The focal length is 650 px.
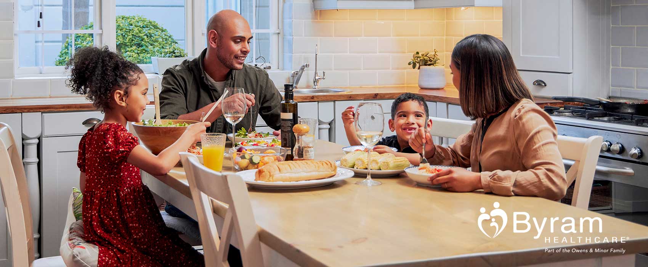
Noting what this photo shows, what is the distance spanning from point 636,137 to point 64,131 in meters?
2.72

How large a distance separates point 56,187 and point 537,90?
2654mm

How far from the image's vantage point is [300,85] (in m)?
4.62

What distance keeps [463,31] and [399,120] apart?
254 cm

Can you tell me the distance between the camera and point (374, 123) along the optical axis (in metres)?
1.66

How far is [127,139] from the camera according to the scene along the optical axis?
192 centimetres

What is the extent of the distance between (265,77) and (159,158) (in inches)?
50.0

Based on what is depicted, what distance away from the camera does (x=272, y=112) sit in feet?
10.0

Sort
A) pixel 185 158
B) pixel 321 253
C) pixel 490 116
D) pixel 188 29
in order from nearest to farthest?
pixel 321 253
pixel 185 158
pixel 490 116
pixel 188 29

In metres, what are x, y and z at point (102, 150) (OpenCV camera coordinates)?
(-0.65, 0.05, 1.93)

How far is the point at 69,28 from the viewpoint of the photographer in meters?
4.11

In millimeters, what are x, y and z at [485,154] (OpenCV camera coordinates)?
(459, 60, 1861)

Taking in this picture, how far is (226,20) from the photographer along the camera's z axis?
2.90m

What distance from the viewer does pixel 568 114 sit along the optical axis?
118 inches

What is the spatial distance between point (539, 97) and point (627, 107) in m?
0.76

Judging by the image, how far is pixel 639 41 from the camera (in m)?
3.36

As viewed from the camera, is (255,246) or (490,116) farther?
(490,116)

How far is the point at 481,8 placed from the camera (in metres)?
4.58

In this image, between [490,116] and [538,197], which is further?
[490,116]

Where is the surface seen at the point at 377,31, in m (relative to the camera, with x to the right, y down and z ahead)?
(0.40, -0.75, 4.80)

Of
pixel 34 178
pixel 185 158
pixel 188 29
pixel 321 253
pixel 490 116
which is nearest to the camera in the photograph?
pixel 321 253

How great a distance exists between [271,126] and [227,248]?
1.72 m
